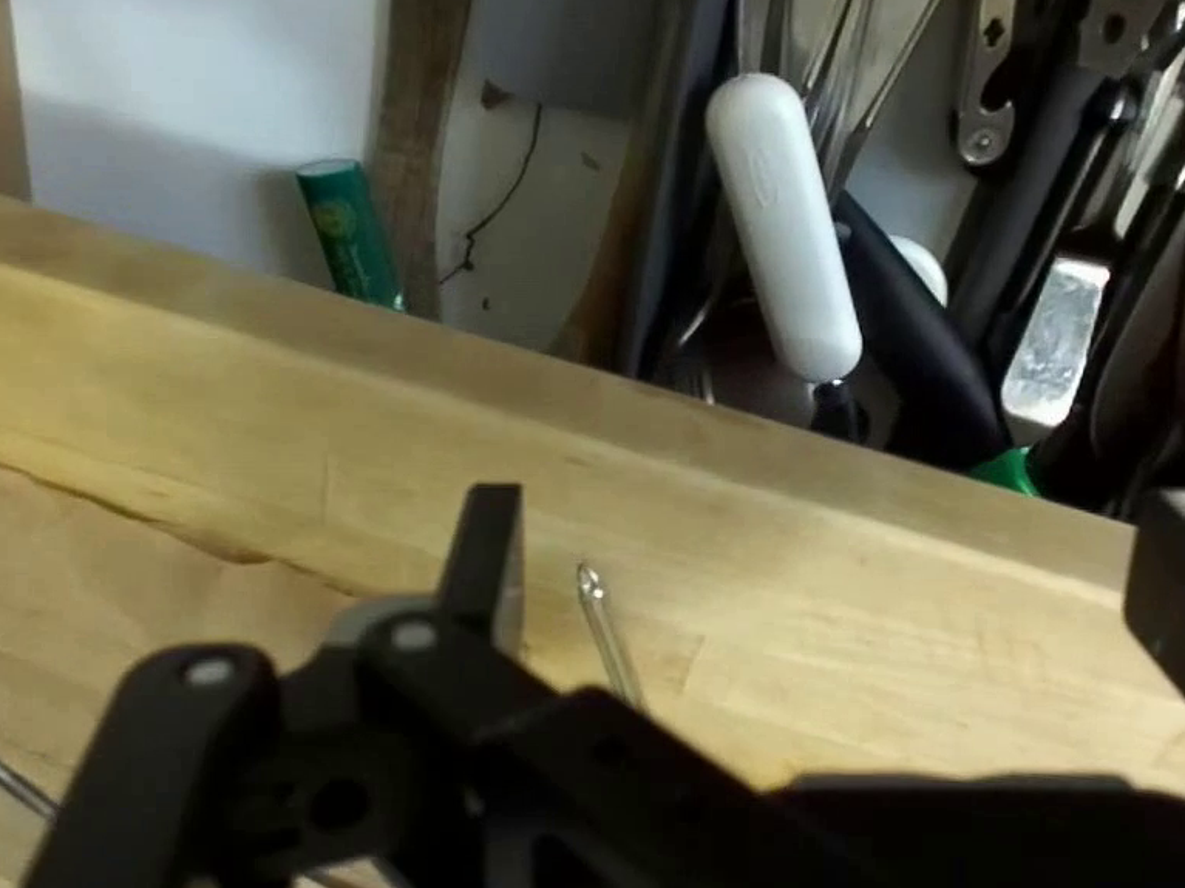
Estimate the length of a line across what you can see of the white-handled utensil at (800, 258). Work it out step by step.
Real span ≈ 2.9 cm
Endpoints: (749, 272), (839, 248)
Span in pixels = √((839 − 749)² + (272 − 248)²) = 93 px
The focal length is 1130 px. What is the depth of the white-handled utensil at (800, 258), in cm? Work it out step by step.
Distance from the camera = focal length × real span ÷ span in pixels = 1130 × 2.9 ÷ 93 = 35.2 cm
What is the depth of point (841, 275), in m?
0.361
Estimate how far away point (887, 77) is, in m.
0.343
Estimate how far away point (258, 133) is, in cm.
42.3
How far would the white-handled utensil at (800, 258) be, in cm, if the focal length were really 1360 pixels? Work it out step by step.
Distance from the camera = focal length × real span ÷ span in pixels = 1360 × 2.9 ÷ 93 = 42.4 cm
